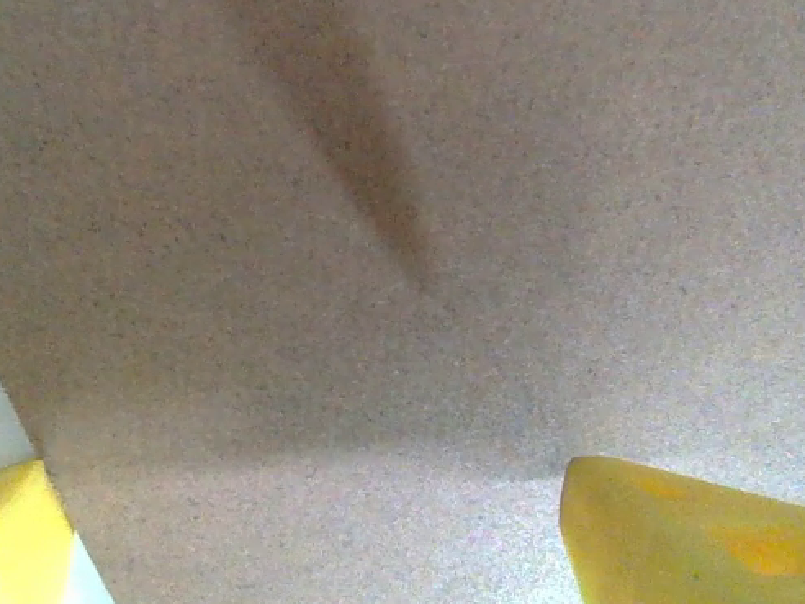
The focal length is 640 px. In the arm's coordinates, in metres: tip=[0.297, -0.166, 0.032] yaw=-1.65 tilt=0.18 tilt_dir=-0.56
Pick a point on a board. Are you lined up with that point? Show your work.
Board: pixel (355, 190)
Going straight down, the gripper lands at: (315, 433)
Gap right in the picture ~ 0.007 m
Gap up in the picture ~ 0.042 m
Picture right, in the arm's axes = (cos(yaw), sin(yaw)) = (cos(-1.65), sin(-1.65)) = (-0.079, -0.997)
Picture up, in the arm's axes = (-sin(yaw), cos(yaw)) = (0.997, -0.079)
Move = gap right * picture right + gap up * picture up = 0.007 * (-0.079, -0.997) + 0.042 * (0.997, -0.079) = (0.041, -0.010) m
New position = tip + move = (0.297, -0.166) + (0.041, -0.010) = (0.338, -0.176) m
Distance to move = sqrt(0.041**2 + (-0.010)**2) = 0.042 m
Lined up (within 0.02 m)? 0.042 >= 0.02, so no
